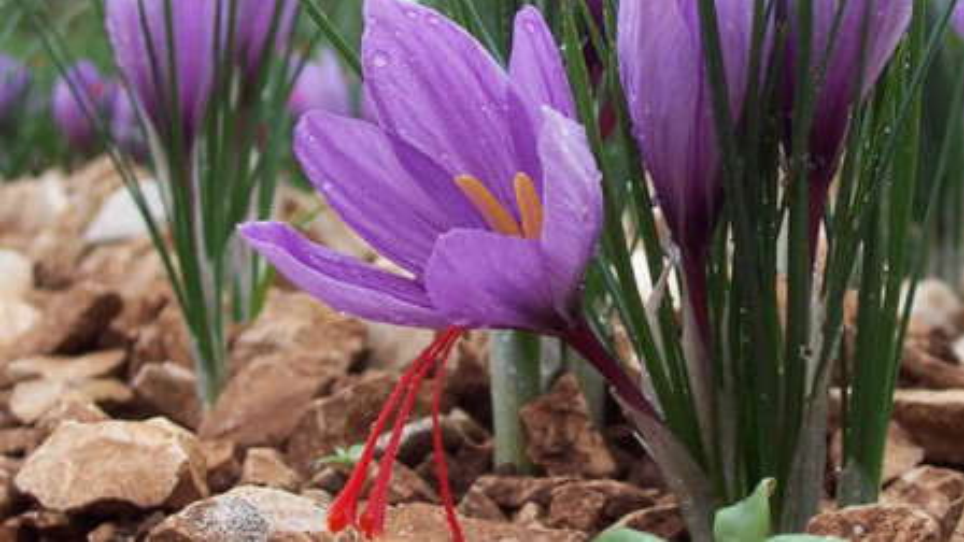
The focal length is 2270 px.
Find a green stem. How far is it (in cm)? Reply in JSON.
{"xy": [511, 392], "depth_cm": 28.2}
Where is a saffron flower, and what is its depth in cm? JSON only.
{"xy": [450, 201], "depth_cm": 22.0}
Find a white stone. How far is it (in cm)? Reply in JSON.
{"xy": [123, 216], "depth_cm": 47.3}
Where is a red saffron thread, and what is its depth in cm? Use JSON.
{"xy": [366, 457], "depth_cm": 21.2}
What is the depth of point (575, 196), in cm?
20.8
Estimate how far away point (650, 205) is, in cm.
22.6
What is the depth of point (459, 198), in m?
0.22
